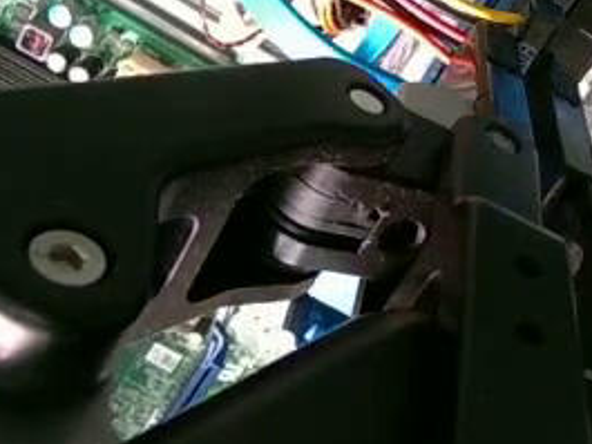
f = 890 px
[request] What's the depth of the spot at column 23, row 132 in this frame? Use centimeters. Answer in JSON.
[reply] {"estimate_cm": 8.4}
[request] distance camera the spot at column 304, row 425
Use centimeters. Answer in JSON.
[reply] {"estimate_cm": 7.6}
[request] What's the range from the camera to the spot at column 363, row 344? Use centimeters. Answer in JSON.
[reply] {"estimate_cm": 8.6}
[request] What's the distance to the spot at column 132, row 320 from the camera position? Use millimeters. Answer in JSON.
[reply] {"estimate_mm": 74}
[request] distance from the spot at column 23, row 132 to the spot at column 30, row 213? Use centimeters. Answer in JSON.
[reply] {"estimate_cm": 1.1}
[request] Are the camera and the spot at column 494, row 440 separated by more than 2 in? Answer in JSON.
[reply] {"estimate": true}
